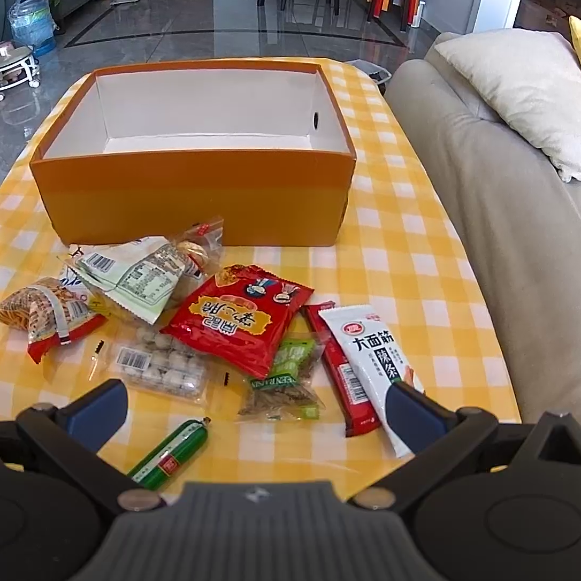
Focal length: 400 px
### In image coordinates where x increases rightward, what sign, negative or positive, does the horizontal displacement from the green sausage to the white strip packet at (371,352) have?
positive

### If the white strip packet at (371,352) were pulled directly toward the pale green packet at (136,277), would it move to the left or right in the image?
left

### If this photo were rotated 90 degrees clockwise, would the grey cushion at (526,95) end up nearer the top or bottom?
bottom

